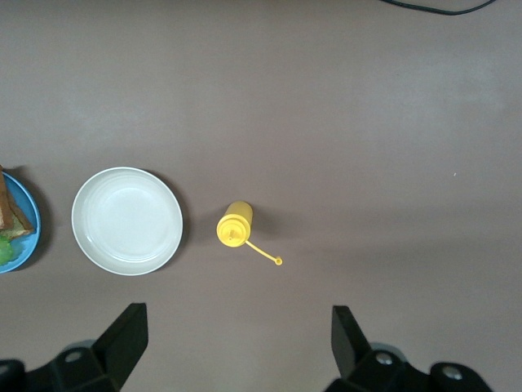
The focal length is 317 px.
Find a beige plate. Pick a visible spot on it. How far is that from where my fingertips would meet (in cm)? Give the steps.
Where the fingertips would meet: at (241, 312), depth: about 16.4 cm
Beige plate: at (127, 221), depth: about 58.3 cm
Ahead = object depth - fingertip depth = 58.3 - 16.4 = 41.9 cm
Right of the fingertips: about -24.0 cm
Down from the fingertips: about -1.4 cm
Straight-line distance = sqrt(ahead^2 + right^2 + down^2) = sqrt(41.9^2 + (-24.0)^2 + (-1.4)^2) = 48.3 cm
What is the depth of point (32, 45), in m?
0.541
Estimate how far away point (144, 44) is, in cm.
54.1
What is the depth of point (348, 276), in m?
0.602
